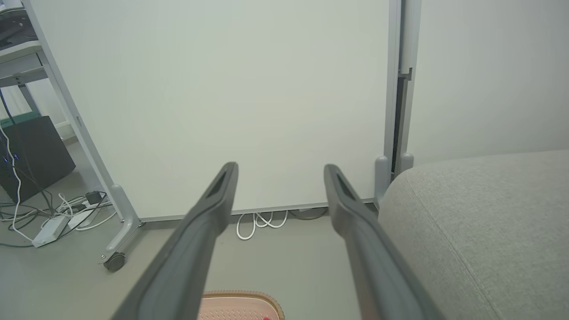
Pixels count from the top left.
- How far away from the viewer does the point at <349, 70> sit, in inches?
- About 23.2 inches.
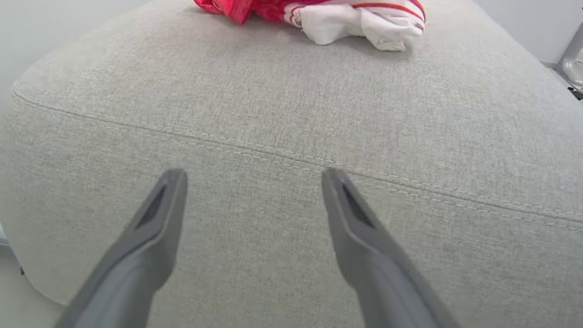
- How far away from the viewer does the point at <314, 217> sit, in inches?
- About 9.1 inches.
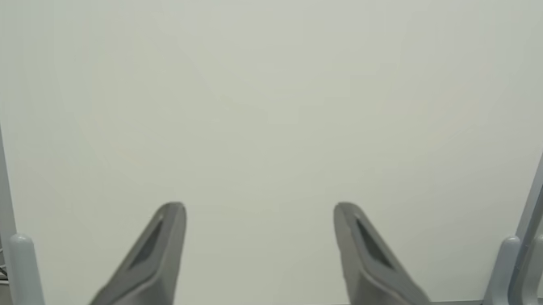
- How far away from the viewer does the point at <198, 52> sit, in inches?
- About 24.5 inches.
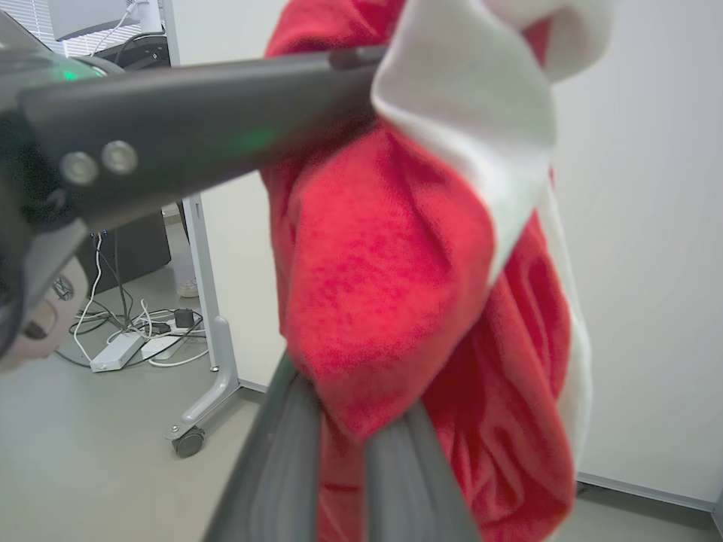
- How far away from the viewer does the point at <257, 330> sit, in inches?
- About 32.1 inches.
